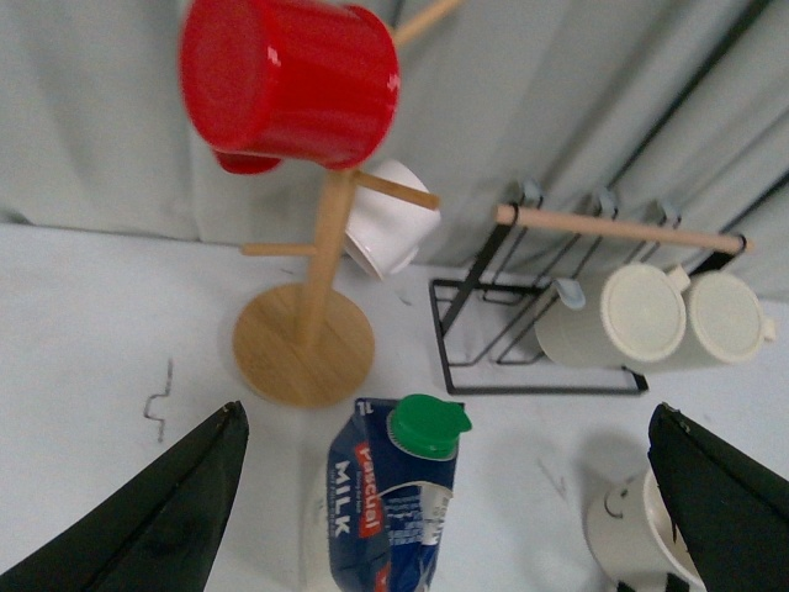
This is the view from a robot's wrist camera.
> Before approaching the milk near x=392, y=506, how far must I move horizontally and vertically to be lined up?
Left: 0.009 metres, down: 0.097 metres
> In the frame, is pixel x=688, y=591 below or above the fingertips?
Below
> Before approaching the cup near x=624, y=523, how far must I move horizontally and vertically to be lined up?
Right: 0.166 metres, down: 0.260 metres
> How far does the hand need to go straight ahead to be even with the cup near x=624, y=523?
0.159 metres
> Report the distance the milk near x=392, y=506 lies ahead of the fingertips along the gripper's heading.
0.050 metres
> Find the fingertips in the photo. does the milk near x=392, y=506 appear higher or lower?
Lower
